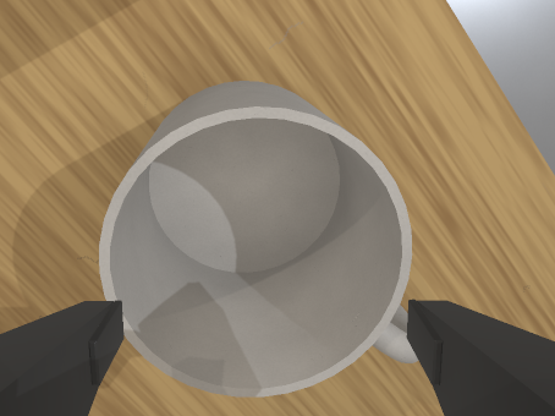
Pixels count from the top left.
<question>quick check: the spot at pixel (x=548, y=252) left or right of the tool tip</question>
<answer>right</answer>
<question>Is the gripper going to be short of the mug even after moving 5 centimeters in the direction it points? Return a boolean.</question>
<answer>true</answer>
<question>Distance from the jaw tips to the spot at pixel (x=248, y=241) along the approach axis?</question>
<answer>10.8 centimeters</answer>
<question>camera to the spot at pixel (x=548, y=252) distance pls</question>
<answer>23.9 centimeters</answer>
